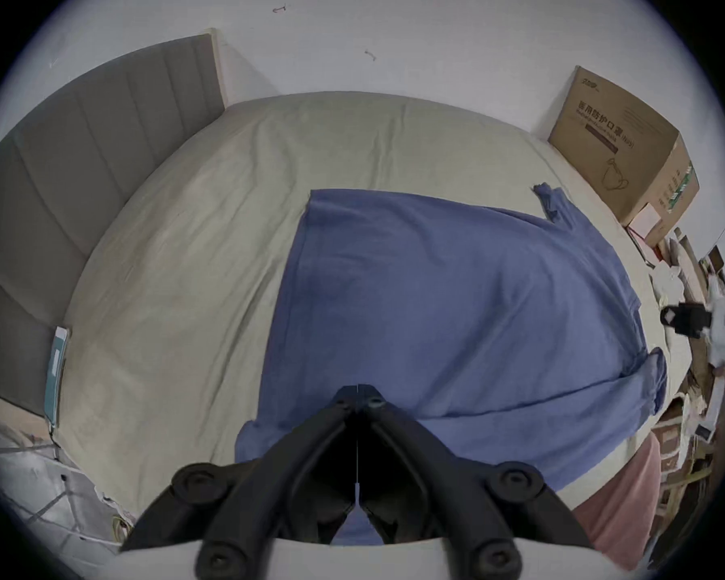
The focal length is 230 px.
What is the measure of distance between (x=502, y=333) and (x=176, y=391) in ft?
1.076

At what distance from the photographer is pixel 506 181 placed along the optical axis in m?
0.374

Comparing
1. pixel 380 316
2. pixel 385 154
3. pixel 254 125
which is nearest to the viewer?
pixel 380 316

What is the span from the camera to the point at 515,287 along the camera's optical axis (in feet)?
0.790

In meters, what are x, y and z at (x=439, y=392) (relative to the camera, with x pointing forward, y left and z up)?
(0.179, -0.067, -0.088)

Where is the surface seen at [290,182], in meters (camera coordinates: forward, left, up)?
(0.306, 0.106, 0.159)

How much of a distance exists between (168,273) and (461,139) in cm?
64.9

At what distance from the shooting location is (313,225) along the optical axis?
0.855 feet

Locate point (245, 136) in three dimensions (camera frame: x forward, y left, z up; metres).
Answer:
(0.414, 0.271, 0.360)

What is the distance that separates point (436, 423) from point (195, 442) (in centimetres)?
20.9

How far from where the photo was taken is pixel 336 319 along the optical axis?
8.00 inches

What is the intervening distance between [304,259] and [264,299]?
2.32 inches

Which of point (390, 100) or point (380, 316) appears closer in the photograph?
point (380, 316)

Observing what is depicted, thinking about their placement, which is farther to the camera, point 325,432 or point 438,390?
point 438,390

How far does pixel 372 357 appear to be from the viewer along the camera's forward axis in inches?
7.38

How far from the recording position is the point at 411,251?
0.830 ft

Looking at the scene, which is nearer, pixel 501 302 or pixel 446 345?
pixel 446 345

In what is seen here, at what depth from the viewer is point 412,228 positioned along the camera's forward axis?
272 mm

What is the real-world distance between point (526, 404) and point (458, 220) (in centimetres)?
24.0

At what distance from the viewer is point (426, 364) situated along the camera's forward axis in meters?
0.191

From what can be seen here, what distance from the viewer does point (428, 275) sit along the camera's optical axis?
9.36 inches

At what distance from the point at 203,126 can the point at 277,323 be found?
2.632ft

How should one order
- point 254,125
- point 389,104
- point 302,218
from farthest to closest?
point 389,104, point 254,125, point 302,218
